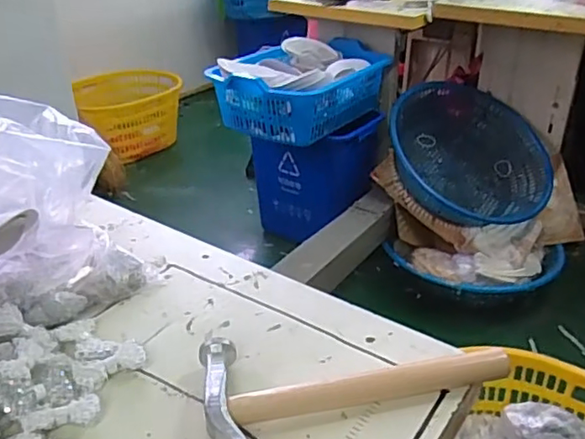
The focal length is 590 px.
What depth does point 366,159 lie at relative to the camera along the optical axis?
177.6cm

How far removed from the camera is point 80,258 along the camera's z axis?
0.55m

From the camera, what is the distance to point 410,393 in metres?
0.45

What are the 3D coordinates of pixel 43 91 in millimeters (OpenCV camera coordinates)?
(-903, -465, 2126)

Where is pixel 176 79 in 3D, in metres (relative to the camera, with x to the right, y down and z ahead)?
(-0.523, -0.633, 2.654)

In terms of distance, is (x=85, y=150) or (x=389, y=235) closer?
(x=85, y=150)

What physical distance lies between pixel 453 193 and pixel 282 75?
644 mm

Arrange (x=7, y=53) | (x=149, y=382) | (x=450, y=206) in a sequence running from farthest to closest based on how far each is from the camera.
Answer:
(x=7, y=53) > (x=450, y=206) > (x=149, y=382)

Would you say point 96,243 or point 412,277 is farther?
point 412,277

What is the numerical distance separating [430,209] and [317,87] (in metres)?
0.48

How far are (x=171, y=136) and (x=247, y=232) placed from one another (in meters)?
0.79

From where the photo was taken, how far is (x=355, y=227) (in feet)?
5.20

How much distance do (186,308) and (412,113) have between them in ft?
5.13

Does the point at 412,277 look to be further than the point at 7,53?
No

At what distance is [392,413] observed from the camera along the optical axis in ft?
1.45

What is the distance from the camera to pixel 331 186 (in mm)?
1805

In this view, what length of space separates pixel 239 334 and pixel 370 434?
149 mm

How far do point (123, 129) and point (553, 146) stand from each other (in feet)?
5.61

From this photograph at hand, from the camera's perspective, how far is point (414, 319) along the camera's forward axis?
5.810 ft

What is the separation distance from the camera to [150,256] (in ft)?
2.05

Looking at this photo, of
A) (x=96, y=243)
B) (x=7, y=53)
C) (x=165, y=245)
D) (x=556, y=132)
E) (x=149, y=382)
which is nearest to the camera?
(x=149, y=382)

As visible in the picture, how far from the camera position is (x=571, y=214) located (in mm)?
1742

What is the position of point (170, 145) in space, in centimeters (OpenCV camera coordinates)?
(-54.9, -33.0, 263.1)
